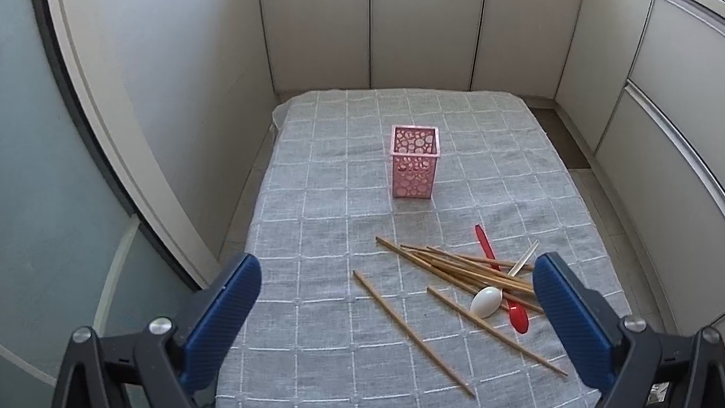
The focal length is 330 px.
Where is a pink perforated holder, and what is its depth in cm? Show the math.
Location: (415, 173)
Opposite edges: (415, 125), (415, 197)
Apparent size = 197 - 125 = 72 px
Actual size ≈ 11.7 cm
Depth = focal length * actual size / apparent size = 330 * 11.7 / 72 = 53.6 cm
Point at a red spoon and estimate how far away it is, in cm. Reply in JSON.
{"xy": [517, 314], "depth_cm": 38.8}
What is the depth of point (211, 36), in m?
0.68
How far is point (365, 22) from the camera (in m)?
1.04
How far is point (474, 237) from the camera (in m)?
0.48
